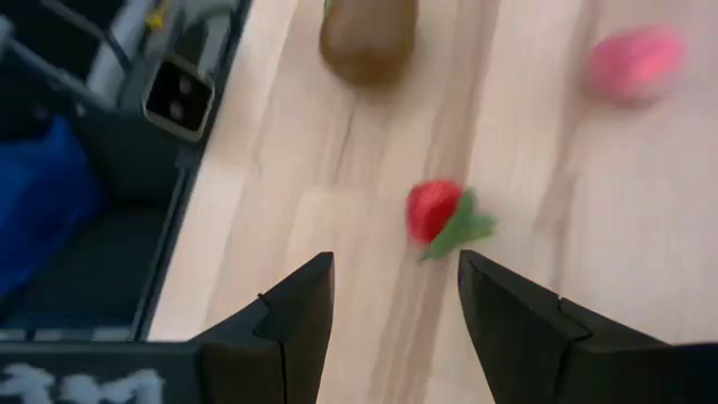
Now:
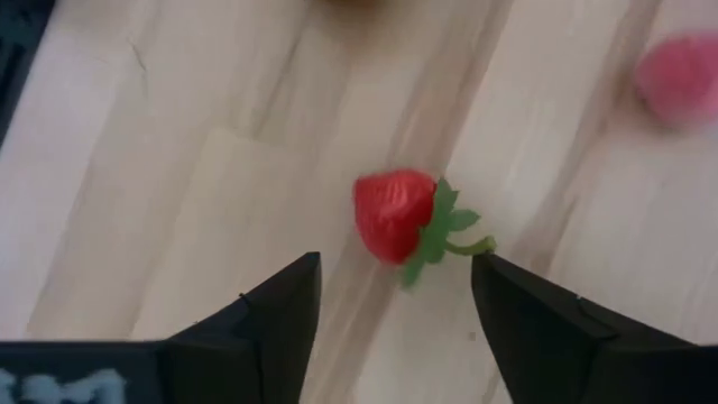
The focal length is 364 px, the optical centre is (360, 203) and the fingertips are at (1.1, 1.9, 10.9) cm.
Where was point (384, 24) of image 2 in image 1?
[407, 90]
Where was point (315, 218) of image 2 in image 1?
[379, 240]
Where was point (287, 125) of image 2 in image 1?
[351, 175]
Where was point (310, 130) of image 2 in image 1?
[367, 176]
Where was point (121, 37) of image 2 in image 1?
[244, 150]
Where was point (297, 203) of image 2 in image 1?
[365, 231]
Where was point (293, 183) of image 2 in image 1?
[360, 216]
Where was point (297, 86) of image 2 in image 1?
[354, 151]
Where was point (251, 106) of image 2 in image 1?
[327, 168]
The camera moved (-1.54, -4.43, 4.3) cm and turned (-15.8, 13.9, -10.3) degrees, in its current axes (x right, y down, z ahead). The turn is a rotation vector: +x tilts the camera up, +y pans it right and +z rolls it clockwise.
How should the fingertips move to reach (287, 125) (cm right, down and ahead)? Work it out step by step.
Same point in image 1: (351, 175)
Lens distortion: small
Corrected for the turn = (351, 175) rotated by (15.8, -13.9, 10.3) degrees = (272, 56)
Disparity in y = 56 - 125 = -69 px
Pixels from centre = 56 - 203 = -147 px
Depth = (focal length · move down - pixels from centre · move ahead) / disparity = (364 · (-4.43) - (-147) · 4.3) / (-69) = (-1612.52 - (-632.1)) / (-69) = -980.42 / (-69) = 14.2 cm
Right of the camera = (x - centre x) · depth / focal length = (287 - 360) · 14.2 / 364 = -2.8 cm
Down from the camera = (y - centre y) · depth / focal length = (125 - 203) · 14.2 / 364 = -3.0 cm
Offset = (right, down, depth) - fingertips = (-2.8, -3.0, 14.2) - (1.1, 1.9, 10.9) = (-3.9, -4.9, 3.3) cm
Between the fingers? no
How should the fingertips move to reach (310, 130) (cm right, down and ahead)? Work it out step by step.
Same point in image 1: (367, 176)
Lens distortion: small
Corrected for the turn = (367, 176) rotated by (15.8, -13.9, 10.3) degrees = (290, 62)
Disparity in y = 62 - 130 = -68 px
Pixels from centre = 62 - 203 = -141 px
Depth = (focal length · move down - pixels from centre · move ahead) / disparity = (364 · (-4.43) - (-141) · 4.3) / (-68) = (-1612.52 - (-606.3)) / (-68) = -1006.22 / (-68) = 14.8 cm
Right of the camera = (x - centre x) · depth / focal length = (310 - 360) · 14.8 / 364 = -2.0 cm
Down from the camera = (y - centre y) · depth / focal length = (130 - 203) · 14.8 / 364 = -3.0 cm
Offset = (right, down, depth) - fingertips = (-2.0, -3.0, 14.8) - (1.1, 1.9, 10.9) = (-3.1, -4.9, 3.9) cm
Between the fingers? no
